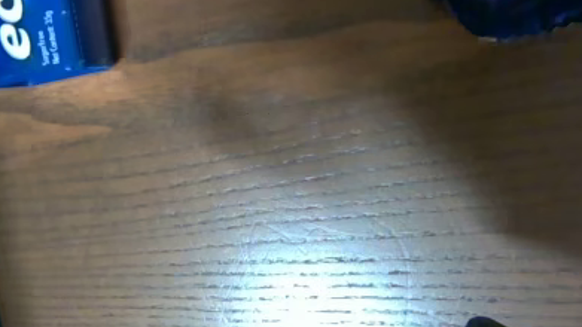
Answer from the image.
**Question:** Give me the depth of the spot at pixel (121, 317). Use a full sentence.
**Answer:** The spot at pixel (121, 317) sits 16.3 centimeters from the camera.

